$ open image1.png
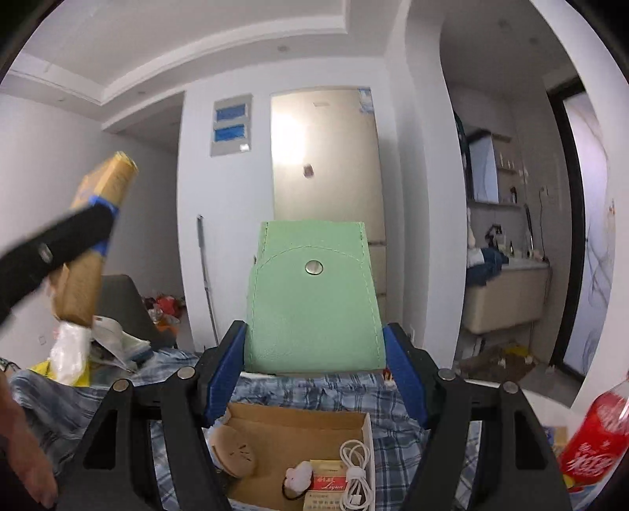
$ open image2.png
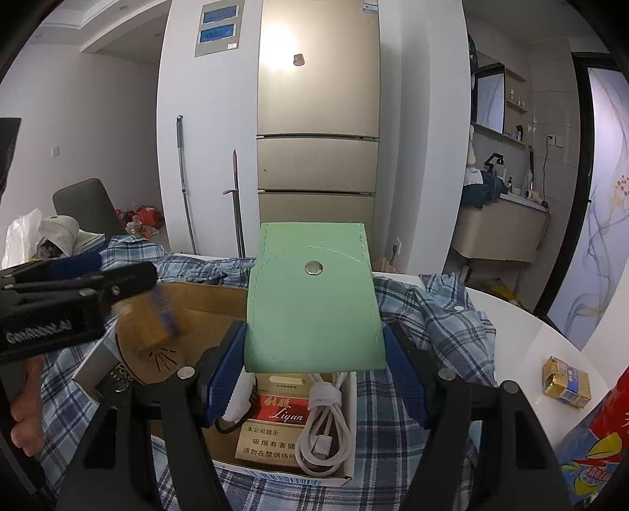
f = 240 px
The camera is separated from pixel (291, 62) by 30 inches.
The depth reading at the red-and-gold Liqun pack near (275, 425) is 6 inches.
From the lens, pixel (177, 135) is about 52 inches away.
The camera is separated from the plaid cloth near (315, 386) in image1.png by 16 inches.
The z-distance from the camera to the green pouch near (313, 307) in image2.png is 5 inches.
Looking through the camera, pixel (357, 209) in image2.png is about 42 inches away.
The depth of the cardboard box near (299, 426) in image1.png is 13 inches.
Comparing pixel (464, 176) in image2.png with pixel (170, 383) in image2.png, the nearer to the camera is pixel (170, 383) in image2.png.
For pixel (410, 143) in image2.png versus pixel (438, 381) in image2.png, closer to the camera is pixel (438, 381) in image2.png.
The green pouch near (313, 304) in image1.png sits 5 inches from the camera.
